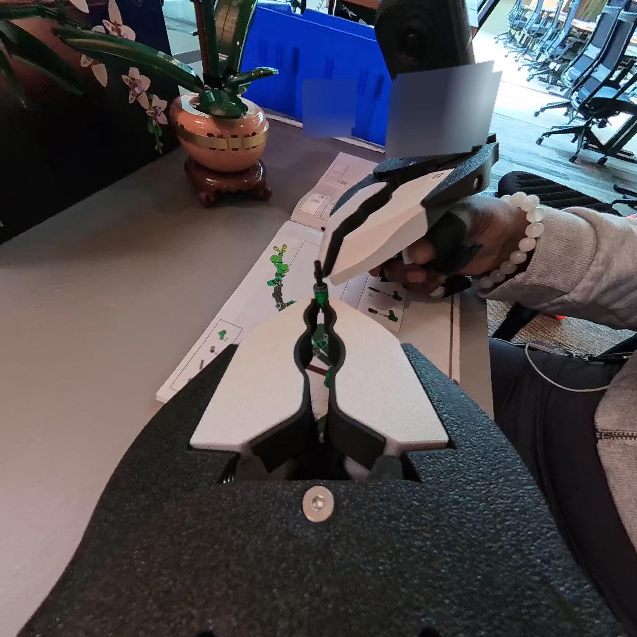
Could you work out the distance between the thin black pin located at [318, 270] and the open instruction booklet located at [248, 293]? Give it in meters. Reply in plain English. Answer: I get 0.093 meters.
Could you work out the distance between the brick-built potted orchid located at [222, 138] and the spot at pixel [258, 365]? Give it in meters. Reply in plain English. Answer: I get 0.215 meters.
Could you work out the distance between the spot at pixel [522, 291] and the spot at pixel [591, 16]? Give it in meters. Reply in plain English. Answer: I get 7.149 meters.
